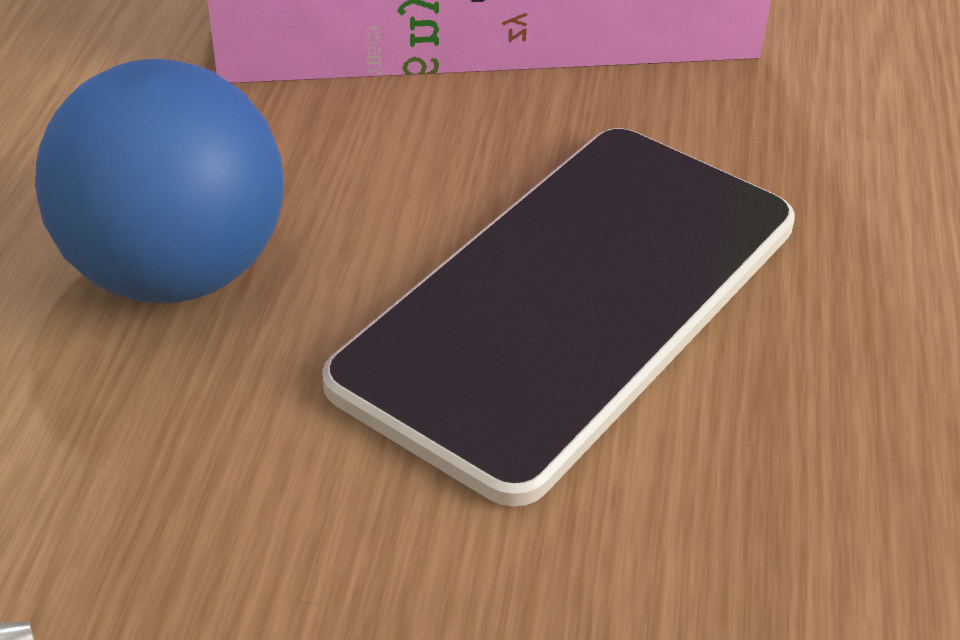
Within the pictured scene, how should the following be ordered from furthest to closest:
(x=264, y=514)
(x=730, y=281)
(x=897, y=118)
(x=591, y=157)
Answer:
(x=897, y=118) → (x=591, y=157) → (x=730, y=281) → (x=264, y=514)

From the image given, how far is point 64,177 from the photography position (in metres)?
0.369

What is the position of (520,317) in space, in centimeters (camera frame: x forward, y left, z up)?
(39.7, -1.1, 0.1)

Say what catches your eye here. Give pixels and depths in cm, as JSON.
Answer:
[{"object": "ball", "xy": [159, 181], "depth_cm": 36.4}]

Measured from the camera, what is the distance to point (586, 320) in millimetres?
397

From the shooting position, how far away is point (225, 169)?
371 mm

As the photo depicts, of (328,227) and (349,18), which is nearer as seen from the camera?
(328,227)

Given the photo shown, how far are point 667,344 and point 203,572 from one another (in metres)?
0.137

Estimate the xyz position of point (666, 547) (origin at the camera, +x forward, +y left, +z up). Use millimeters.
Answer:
(352, -46, -56)

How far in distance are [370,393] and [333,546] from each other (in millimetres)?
45

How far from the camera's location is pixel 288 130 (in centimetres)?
47.0

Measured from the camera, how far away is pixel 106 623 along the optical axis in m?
0.332

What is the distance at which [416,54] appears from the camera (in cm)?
48.9

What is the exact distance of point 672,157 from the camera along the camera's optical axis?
0.451 m

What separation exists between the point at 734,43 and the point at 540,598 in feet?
0.788

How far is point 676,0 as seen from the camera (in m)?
0.486

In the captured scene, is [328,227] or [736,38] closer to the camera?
[328,227]

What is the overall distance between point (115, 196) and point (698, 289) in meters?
0.162
